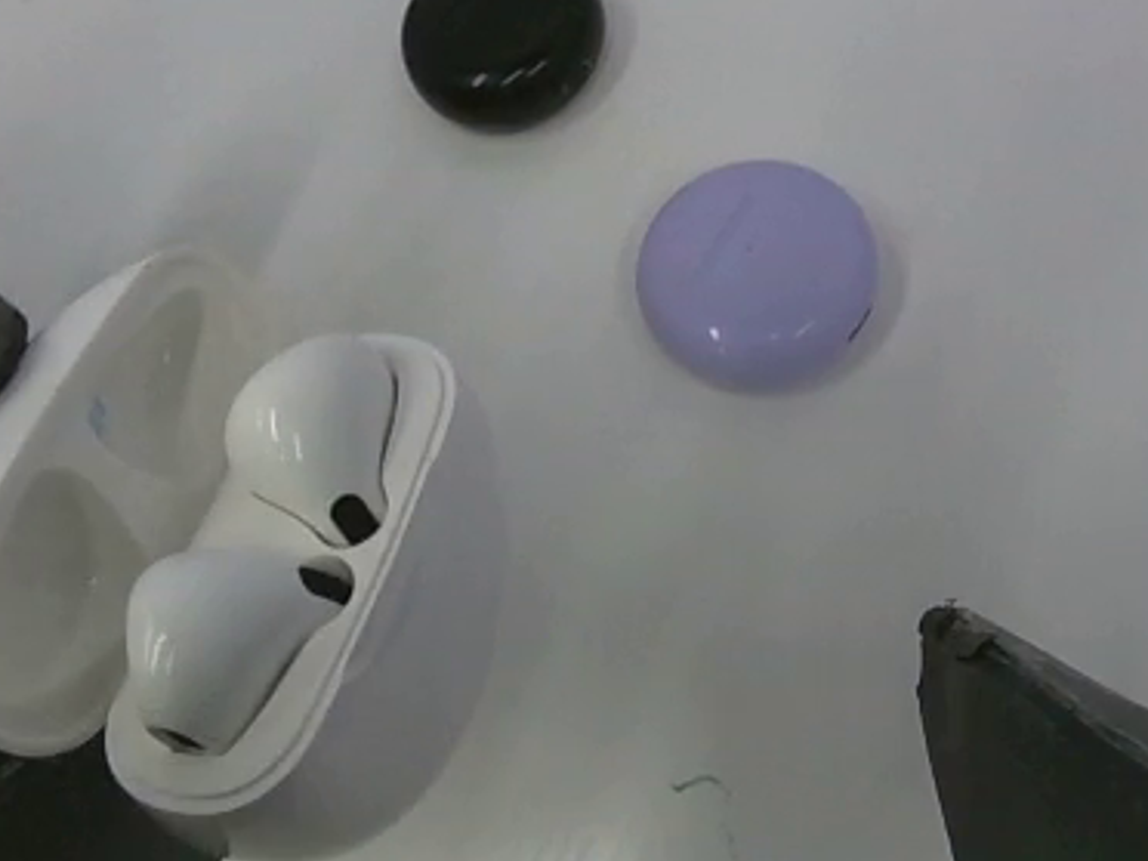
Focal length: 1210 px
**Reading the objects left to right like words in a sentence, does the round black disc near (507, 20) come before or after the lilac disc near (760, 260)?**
Before

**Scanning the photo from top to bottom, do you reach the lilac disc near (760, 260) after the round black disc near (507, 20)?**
Yes

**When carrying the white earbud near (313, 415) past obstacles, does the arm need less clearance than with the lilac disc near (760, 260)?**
Yes

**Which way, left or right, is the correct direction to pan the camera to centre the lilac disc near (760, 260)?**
Right

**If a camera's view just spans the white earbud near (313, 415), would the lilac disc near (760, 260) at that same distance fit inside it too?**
No

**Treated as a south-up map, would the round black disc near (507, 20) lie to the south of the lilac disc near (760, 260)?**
Yes

